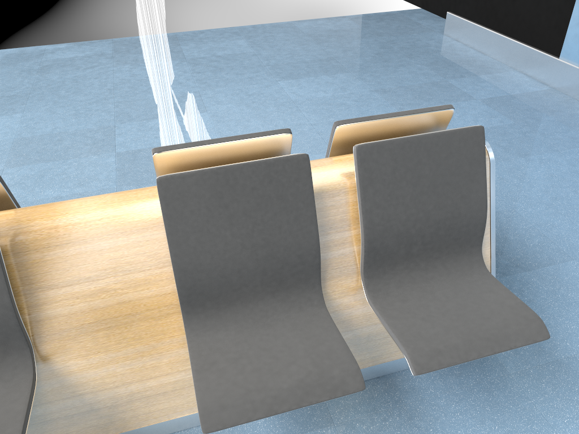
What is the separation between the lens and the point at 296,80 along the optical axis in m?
4.70

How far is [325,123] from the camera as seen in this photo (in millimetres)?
3914

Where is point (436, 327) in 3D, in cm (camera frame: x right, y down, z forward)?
(48, 36, 165)

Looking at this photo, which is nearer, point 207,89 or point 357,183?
point 357,183

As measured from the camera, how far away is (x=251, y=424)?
5.99 ft

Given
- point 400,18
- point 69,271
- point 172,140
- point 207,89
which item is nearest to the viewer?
point 69,271

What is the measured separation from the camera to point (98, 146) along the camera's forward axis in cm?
368

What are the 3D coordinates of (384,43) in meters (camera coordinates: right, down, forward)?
(1.07, -1.94, 5.61)

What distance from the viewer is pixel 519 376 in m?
1.97

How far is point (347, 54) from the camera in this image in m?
5.31

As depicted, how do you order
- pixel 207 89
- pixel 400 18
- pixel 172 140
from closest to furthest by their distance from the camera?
pixel 172 140 → pixel 207 89 → pixel 400 18

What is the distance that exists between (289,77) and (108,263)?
354 cm

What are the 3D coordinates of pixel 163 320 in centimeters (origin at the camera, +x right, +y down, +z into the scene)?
(-43, 35, 170)

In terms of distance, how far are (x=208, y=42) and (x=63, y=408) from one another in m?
4.88

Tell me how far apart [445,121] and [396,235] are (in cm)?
54

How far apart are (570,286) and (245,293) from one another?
163 centimetres

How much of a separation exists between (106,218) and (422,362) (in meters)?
1.08

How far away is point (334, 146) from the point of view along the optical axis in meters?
1.90

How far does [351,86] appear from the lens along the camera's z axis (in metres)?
4.56

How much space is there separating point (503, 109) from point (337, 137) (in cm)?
274

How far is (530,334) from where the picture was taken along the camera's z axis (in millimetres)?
1632

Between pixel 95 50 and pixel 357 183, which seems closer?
pixel 357 183
